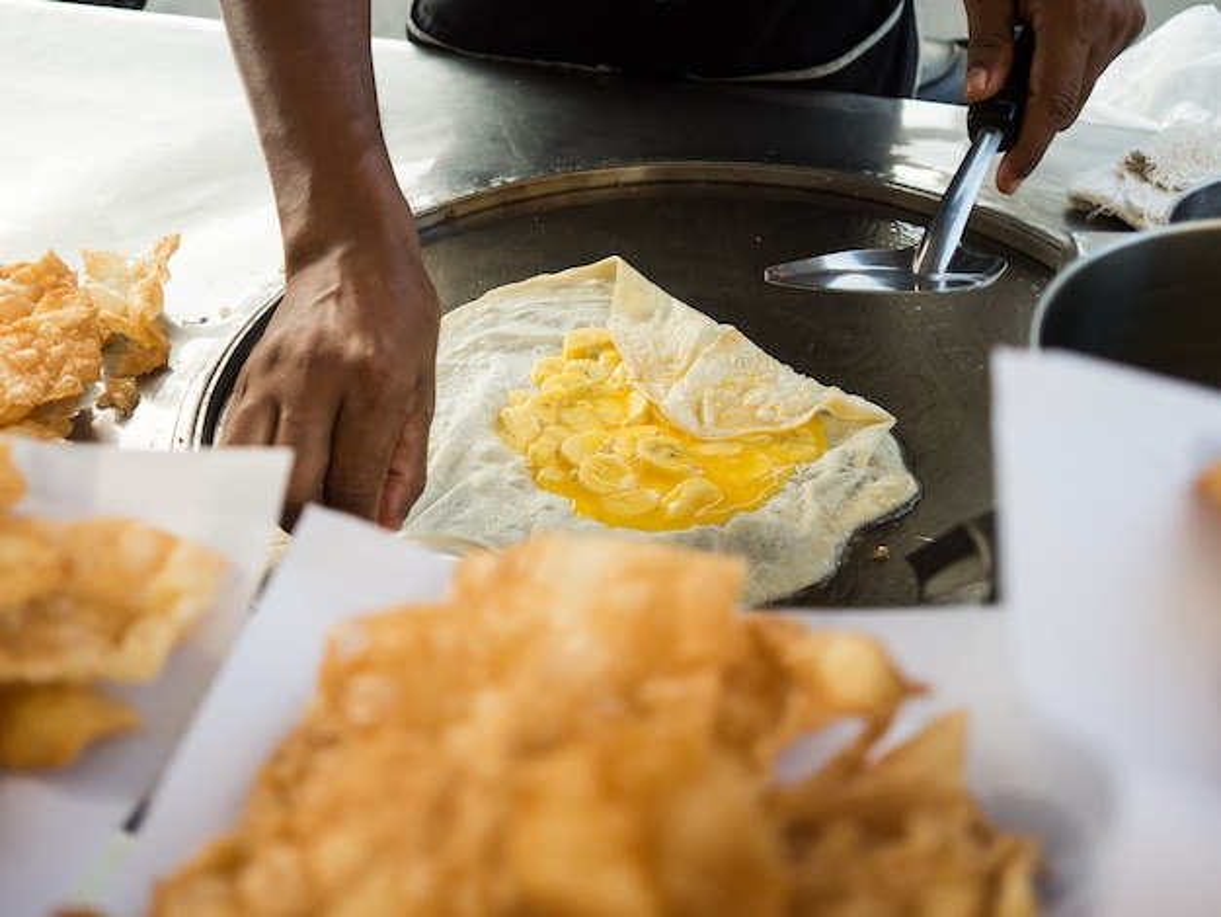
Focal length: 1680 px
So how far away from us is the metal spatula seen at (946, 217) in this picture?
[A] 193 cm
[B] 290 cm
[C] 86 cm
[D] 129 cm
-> C
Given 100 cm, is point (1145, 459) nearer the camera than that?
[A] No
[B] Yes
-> B
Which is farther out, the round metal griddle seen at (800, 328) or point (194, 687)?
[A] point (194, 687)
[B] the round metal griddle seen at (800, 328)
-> B
